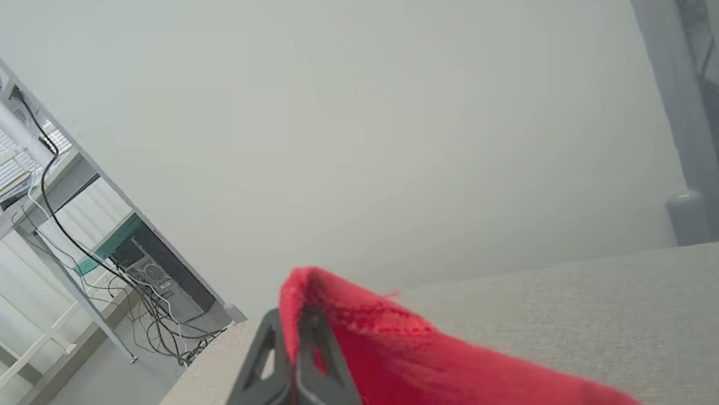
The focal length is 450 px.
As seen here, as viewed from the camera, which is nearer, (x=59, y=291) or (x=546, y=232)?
(x=546, y=232)

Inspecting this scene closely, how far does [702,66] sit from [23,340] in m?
2.957

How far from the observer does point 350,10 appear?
2.031 feet

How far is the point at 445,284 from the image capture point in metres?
0.496

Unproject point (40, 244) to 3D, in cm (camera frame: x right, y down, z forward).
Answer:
(-125.9, 15.0, 159.9)

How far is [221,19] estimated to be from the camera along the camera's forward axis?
685 mm

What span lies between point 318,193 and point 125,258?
4.340ft

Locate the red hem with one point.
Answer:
[344, 297]

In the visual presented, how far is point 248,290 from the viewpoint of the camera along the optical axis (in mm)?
1057

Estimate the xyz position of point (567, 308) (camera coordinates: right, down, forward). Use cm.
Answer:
(16.2, 8.4, 37.1)

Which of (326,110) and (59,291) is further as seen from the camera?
(59,291)

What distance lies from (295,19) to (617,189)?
0.476m

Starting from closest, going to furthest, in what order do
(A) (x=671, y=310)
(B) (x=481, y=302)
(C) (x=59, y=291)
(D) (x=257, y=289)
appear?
1. (A) (x=671, y=310)
2. (B) (x=481, y=302)
3. (D) (x=257, y=289)
4. (C) (x=59, y=291)

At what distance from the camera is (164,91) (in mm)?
798

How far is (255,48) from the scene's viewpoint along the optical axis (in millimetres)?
692

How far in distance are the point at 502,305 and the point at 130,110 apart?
0.774 meters

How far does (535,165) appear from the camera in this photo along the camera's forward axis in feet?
2.131

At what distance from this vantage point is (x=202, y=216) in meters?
0.966
